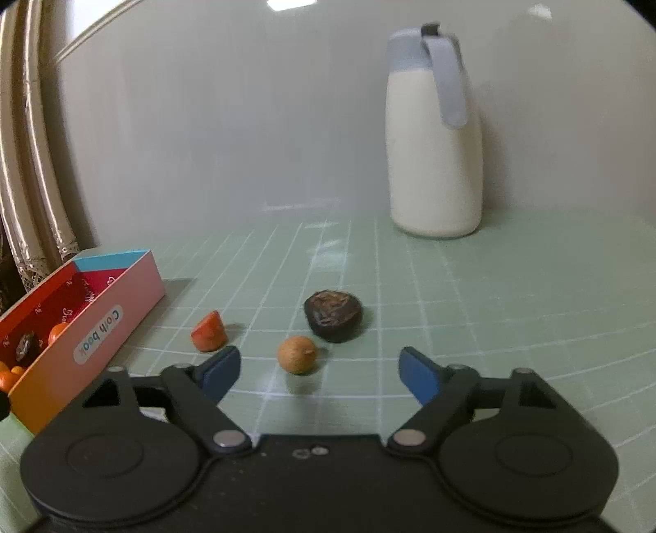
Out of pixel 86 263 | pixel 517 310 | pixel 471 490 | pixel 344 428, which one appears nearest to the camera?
pixel 471 490

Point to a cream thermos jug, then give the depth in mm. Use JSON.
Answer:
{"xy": [435, 140], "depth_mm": 302}

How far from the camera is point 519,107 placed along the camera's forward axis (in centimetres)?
35.8

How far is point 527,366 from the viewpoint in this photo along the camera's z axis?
0.566ft

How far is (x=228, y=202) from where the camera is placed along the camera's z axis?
0.537 m

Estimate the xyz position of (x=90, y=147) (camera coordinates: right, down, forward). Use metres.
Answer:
(-0.545, -0.312, 0.524)

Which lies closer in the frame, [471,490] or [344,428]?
[471,490]

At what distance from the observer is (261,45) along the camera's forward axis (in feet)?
1.272

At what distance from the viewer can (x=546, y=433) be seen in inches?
1.92

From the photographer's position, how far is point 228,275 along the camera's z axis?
0.359 metres

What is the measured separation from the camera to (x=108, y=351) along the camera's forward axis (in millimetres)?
234

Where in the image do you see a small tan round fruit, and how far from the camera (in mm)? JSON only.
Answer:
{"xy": [297, 355], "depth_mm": 196}

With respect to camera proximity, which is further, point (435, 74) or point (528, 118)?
point (528, 118)

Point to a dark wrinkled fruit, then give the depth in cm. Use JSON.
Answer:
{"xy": [333, 316], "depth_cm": 22.5}

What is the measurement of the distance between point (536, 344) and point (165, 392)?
0.240 meters

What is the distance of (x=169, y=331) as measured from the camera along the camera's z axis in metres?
0.272

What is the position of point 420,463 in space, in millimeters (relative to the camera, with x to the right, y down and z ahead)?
(20, 36, 50)

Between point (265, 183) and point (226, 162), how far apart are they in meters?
0.084

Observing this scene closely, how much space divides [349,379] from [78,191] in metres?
0.814

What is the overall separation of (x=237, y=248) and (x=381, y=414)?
1.075 ft
